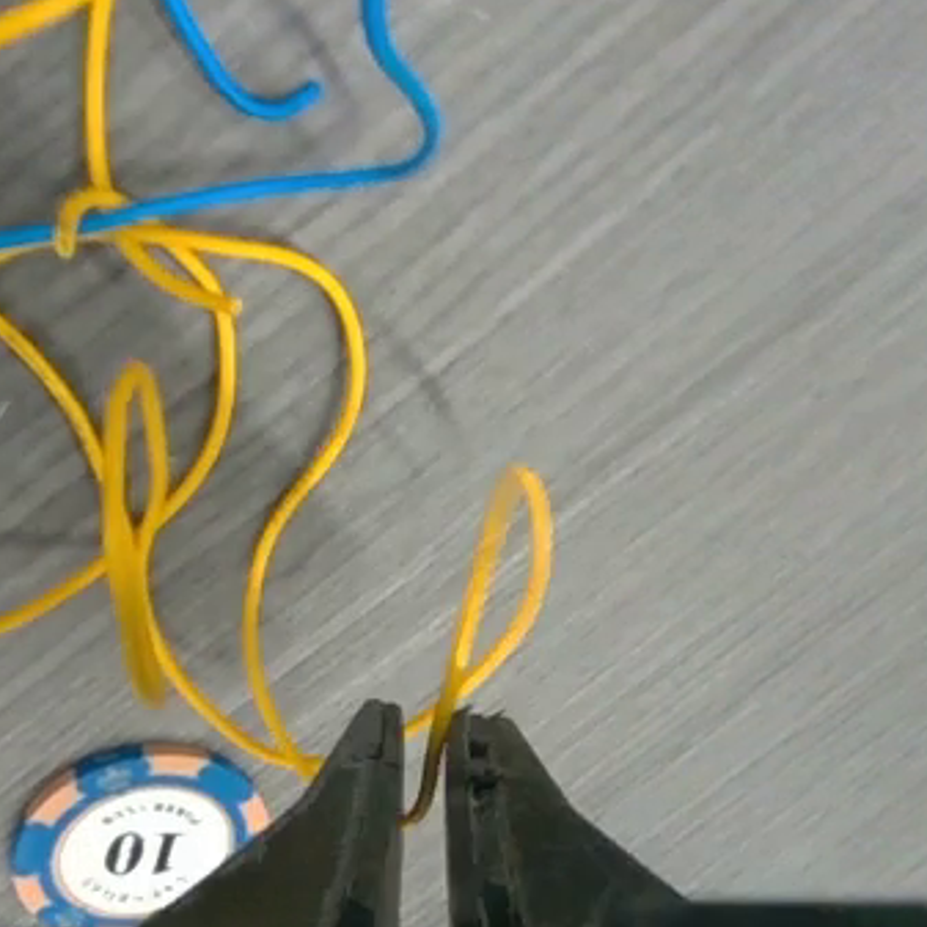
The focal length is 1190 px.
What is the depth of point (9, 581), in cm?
15.8
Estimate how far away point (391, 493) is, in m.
0.17
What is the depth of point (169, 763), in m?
0.18
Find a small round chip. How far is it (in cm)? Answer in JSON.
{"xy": [149, 812], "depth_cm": 18.4}
